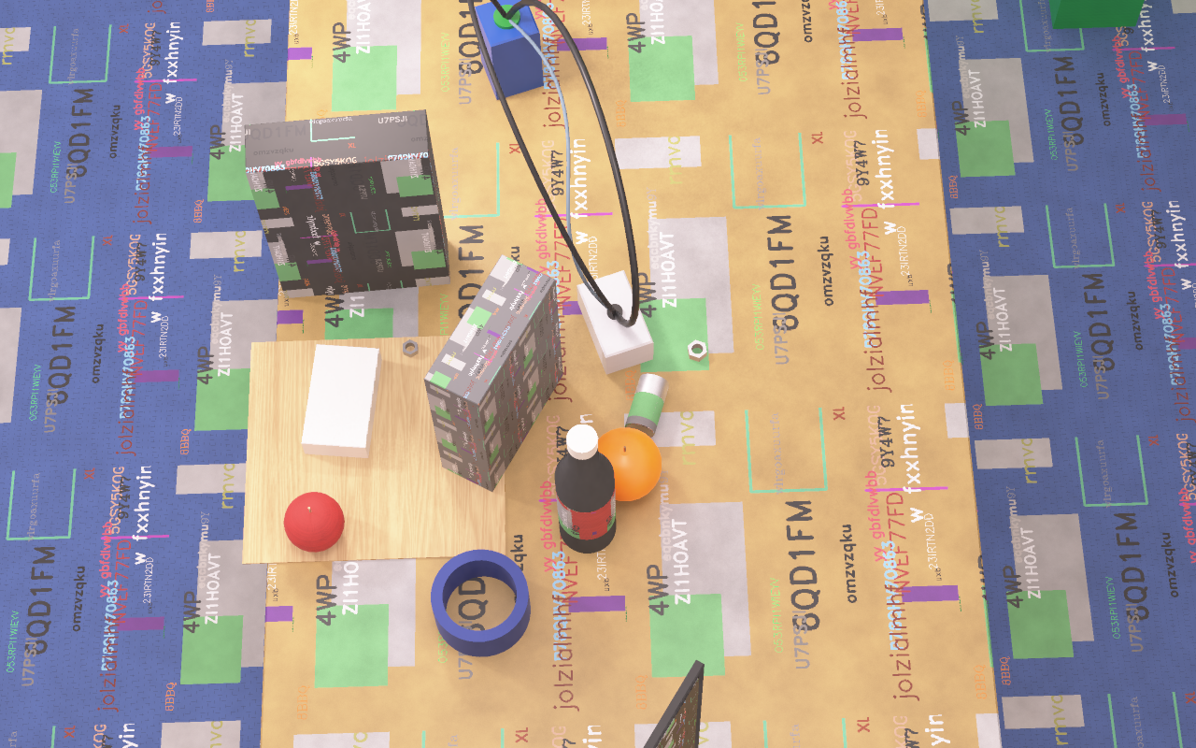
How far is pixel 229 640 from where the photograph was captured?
3249mm

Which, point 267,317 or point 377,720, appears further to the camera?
point 267,317

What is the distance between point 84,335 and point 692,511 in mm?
1415

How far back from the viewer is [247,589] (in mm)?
3281

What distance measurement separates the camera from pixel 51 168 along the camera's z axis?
3594 mm

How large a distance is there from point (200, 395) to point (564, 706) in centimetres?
129.4

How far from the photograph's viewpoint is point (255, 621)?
3260 mm

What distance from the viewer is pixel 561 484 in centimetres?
224.0

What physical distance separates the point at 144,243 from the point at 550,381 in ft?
4.314

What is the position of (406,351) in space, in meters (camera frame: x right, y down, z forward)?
(-0.208, -0.025, 2.460)

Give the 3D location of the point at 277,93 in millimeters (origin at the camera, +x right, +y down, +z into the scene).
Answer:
(-517, -452, 3646)

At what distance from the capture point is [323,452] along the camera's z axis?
240.9 cm

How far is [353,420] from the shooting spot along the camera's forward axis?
94.59 inches

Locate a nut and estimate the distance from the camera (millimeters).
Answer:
(695,355), 2450 millimeters

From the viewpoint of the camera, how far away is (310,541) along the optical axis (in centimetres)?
232.9

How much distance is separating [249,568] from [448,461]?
99.9cm

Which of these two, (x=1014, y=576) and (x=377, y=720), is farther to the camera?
(x=1014, y=576)

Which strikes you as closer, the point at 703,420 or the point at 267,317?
the point at 703,420
